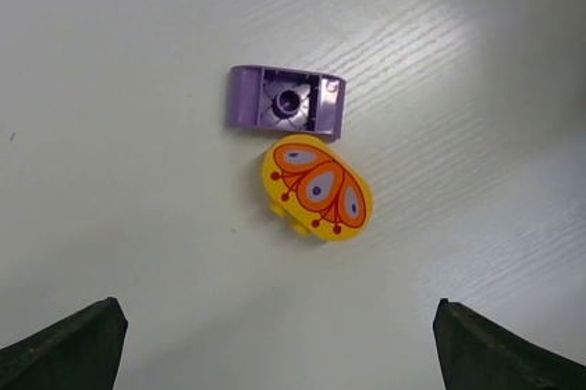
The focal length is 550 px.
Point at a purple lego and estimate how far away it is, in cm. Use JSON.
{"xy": [276, 99], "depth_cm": 28.3}
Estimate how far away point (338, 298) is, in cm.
32.1
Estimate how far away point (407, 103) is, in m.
0.311
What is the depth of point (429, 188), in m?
0.319
